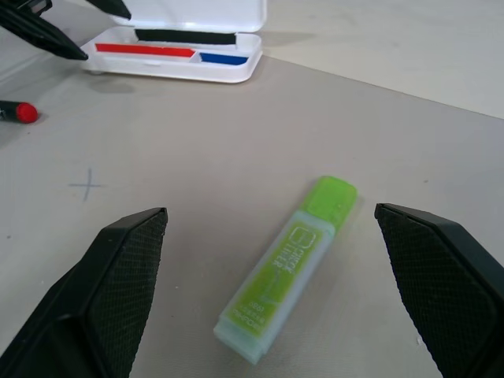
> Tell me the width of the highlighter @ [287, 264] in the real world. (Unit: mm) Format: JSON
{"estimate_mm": 25}
